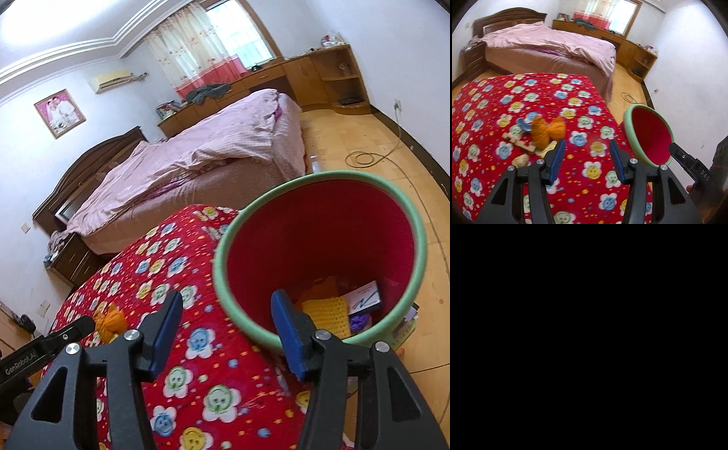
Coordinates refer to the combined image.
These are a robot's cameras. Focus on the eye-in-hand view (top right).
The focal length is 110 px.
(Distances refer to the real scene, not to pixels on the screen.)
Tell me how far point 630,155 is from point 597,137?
0.301 feet

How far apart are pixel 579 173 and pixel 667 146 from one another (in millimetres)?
355

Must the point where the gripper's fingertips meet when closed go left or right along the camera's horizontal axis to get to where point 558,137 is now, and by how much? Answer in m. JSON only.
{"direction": "left", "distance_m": 0.055}

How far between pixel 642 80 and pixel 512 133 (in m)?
2.65

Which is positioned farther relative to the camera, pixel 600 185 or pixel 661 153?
pixel 661 153

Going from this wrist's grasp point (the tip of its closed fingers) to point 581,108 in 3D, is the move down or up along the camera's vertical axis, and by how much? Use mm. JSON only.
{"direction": "up", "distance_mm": 49}

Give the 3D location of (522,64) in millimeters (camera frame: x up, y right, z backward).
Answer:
(504, -681, -846)

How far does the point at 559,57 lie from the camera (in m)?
0.79

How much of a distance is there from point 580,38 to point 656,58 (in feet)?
5.51

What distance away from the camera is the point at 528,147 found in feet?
0.53

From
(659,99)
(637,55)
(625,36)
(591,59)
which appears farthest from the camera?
(625,36)

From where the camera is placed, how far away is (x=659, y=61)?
5.257ft

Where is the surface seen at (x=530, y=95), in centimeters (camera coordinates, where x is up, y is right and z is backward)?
(5.3, -16.3, -26.1)

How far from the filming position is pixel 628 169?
0.234ft

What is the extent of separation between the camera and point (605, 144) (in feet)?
0.75

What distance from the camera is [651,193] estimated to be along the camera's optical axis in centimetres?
16.4

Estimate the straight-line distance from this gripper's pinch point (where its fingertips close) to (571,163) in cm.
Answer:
8.3

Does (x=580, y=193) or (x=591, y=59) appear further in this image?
(x=591, y=59)

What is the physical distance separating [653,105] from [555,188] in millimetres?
1761

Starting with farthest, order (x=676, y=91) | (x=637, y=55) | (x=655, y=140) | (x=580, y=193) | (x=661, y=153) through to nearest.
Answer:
(x=637, y=55), (x=676, y=91), (x=655, y=140), (x=661, y=153), (x=580, y=193)

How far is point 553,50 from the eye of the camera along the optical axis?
792mm

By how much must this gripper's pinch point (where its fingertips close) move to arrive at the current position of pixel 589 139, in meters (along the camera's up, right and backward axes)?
(-0.022, 0.002, -0.098)

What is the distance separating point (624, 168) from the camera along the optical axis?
2.81 inches

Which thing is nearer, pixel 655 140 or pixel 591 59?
pixel 655 140

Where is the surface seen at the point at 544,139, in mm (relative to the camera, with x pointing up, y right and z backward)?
(-45, -77, -171)

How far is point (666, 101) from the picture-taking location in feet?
3.88

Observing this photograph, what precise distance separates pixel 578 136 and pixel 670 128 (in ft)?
1.19
